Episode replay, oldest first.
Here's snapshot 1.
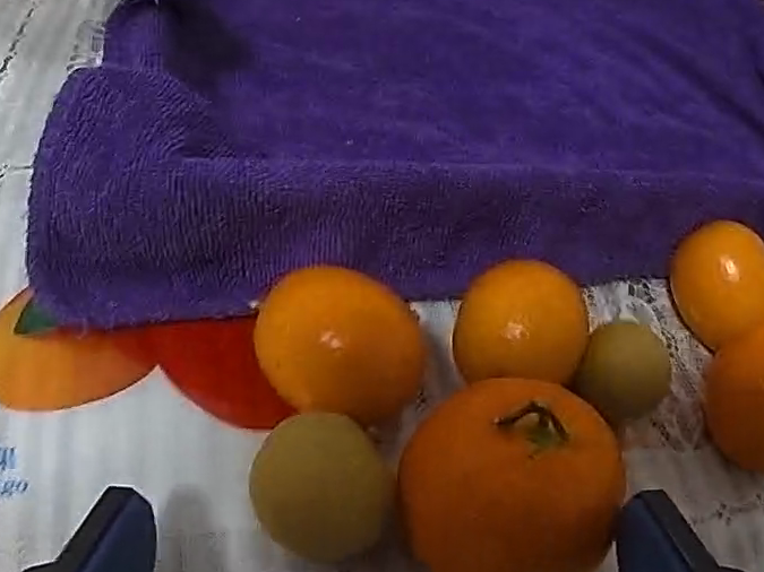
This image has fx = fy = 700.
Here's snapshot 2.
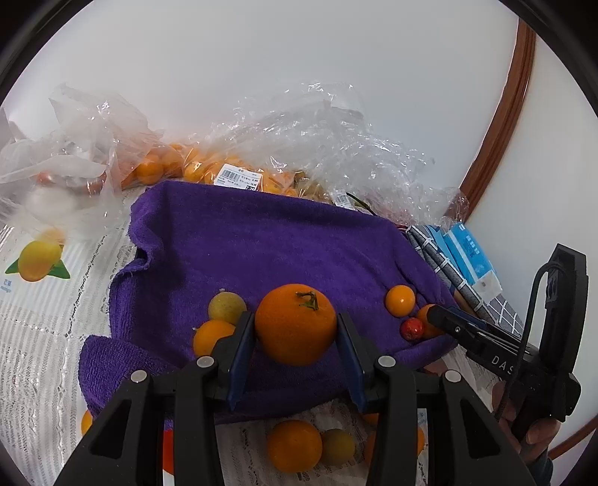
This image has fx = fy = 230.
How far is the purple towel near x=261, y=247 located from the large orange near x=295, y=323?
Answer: Around 139 mm, point to point.
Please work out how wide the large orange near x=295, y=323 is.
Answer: About 40 mm, judging by the image.
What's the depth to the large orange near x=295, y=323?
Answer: About 101 mm.
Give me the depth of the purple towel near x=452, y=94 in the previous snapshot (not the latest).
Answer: Close to 237 mm.
